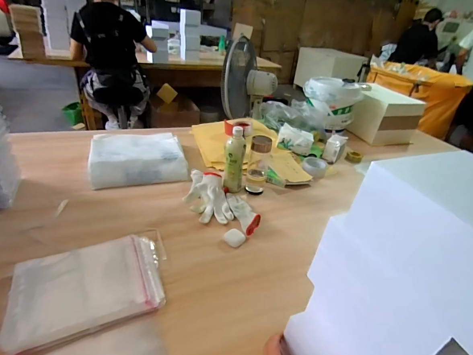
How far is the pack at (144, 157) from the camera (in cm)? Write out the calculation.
Edges: (87, 165), (185, 156)
Real size ≈ 34.9 cm
Size in pixels = √((185 − 87)² + (165 − 156)²) = 98 px
Focal length ≈ 280 px
Depth = focal length × real size / size in pixels = 280 × 34.9 / 98 = 99.7 cm
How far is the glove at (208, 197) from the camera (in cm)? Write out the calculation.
Edges: (205, 172), (205, 224)
Real size ≈ 15.9 cm
Size in pixels = 224 − 172 = 52 px
Depth = focal length × real size / size in pixels = 280 × 15.9 / 52 = 85.6 cm
